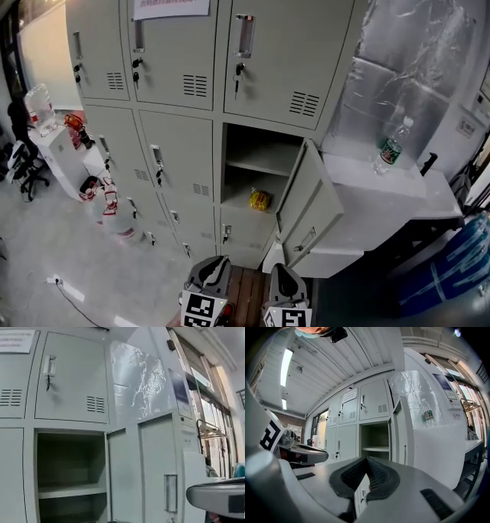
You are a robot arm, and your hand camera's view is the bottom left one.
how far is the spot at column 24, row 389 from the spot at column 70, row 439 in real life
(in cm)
Roughly 37.2 centimeters
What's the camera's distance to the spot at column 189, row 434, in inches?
Roughly 65.4 inches
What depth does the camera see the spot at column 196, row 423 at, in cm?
Roughly 184.5 centimeters
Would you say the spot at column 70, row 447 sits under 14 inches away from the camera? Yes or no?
No
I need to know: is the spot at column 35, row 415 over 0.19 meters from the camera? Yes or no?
Yes
